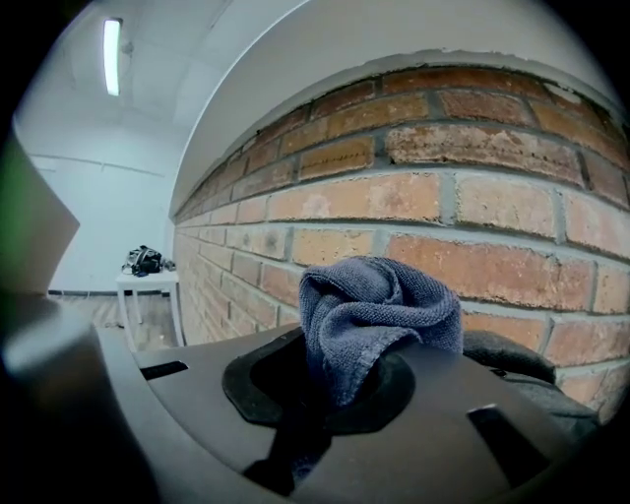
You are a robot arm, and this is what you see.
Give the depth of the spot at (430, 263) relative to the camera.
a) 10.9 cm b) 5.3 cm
a
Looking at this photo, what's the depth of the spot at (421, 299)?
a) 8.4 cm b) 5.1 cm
a
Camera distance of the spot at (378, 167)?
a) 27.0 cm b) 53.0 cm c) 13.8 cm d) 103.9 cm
c
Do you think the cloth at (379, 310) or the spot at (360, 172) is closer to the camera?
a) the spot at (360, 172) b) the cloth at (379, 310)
b
